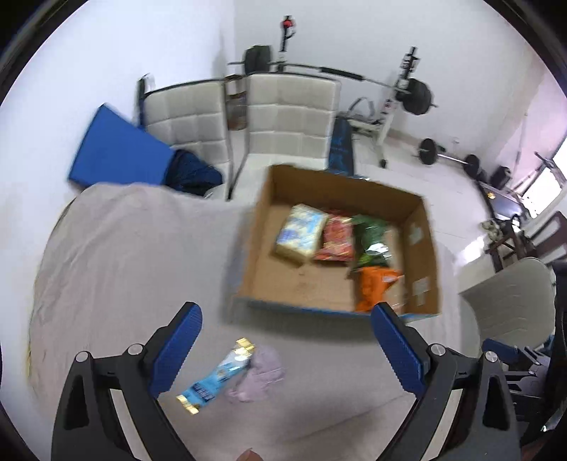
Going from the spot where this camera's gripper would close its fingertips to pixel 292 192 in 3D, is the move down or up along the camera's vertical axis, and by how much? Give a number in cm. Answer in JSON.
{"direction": "up", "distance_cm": 13.5}

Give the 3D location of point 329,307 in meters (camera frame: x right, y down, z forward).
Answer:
(0.082, 0.125, 0.385)

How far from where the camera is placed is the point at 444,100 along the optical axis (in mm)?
1366

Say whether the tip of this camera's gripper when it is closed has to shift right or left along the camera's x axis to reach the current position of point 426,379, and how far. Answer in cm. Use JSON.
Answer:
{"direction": "right", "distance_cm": 5.2}

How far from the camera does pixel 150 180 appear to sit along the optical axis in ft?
2.362

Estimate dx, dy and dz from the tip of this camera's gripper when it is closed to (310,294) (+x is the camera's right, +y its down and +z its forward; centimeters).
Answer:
(4.7, 6.6, 26.4)

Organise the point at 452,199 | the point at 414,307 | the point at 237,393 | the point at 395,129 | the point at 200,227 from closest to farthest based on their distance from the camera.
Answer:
the point at 237,393 < the point at 414,307 < the point at 200,227 < the point at 452,199 < the point at 395,129

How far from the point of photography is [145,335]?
323 millimetres

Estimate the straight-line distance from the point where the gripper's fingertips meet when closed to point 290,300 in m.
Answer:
0.267

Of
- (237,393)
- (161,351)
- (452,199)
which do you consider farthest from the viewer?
(452,199)

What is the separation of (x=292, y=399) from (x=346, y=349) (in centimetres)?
13.3

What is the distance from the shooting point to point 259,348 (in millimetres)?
344

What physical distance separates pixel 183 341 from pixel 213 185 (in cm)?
87.5

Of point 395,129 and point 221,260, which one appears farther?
point 395,129

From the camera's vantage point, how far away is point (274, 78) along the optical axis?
2.332 feet

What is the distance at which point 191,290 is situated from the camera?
38.0cm

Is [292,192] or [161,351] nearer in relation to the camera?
[161,351]

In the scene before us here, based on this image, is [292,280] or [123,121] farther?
[123,121]

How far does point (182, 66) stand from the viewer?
82.1 cm

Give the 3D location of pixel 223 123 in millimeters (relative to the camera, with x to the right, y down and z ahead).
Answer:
(-263, -497, 815)

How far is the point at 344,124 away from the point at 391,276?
5.342 ft

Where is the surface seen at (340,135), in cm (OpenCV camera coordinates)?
(42.8, -81.0, 152.2)

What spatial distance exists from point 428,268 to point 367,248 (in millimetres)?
129

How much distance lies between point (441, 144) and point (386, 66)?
113.3 centimetres

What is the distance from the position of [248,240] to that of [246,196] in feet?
1.912

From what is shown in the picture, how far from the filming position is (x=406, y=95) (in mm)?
1231

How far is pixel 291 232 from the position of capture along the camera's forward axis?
396 millimetres
